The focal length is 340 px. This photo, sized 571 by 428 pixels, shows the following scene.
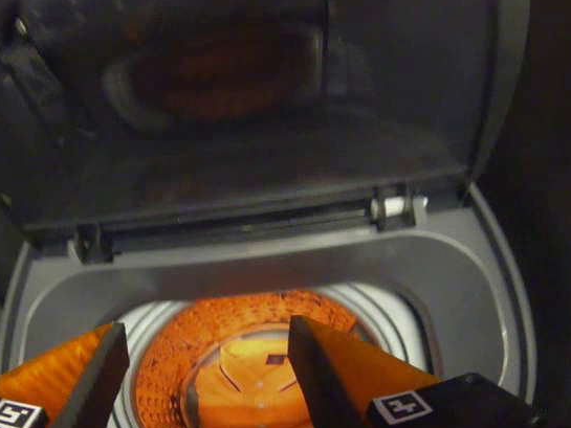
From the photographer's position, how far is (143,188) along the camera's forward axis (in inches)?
8.35

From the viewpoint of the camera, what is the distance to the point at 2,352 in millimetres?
176

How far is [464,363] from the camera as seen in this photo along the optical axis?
195 millimetres

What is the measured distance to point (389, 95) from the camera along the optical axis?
0.182 m

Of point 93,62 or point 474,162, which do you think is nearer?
point 93,62

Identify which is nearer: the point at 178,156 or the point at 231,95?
the point at 231,95

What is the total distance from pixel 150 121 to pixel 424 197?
19.8 centimetres

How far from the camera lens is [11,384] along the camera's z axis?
0.069 meters

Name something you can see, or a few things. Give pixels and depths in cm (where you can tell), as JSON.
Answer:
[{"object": "folded orange garment", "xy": [254, 407]}, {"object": "washing machine lid", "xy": [196, 67], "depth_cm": 15.4}]

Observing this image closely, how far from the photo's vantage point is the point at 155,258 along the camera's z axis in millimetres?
235

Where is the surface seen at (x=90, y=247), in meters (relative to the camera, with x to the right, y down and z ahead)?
(-0.146, 0.032, 0.230)

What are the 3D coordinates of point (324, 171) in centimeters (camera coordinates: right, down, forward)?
(2.6, -3.1, 22.2)

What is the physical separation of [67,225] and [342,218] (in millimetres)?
206

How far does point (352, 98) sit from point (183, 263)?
0.166 metres

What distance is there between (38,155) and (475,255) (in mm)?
302

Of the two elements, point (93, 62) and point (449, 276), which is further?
point (449, 276)

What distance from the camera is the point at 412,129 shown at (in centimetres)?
20.2

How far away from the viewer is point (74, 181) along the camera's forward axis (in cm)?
19.7
